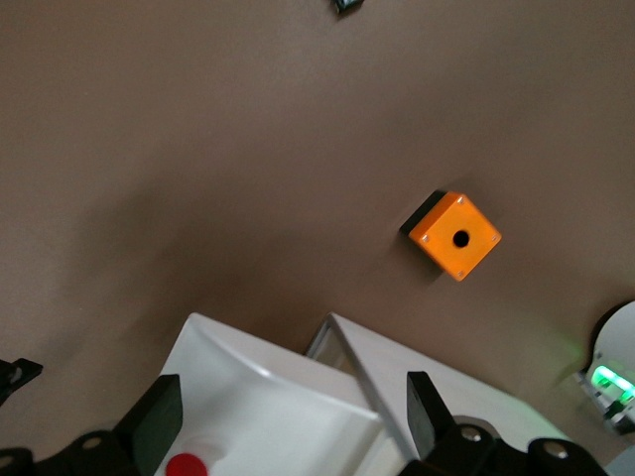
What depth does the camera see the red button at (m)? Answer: The red button sits about 0.339 metres away.
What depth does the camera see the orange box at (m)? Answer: The orange box sits about 0.448 metres away.
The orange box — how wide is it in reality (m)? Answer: Somewhere near 0.096 metres.
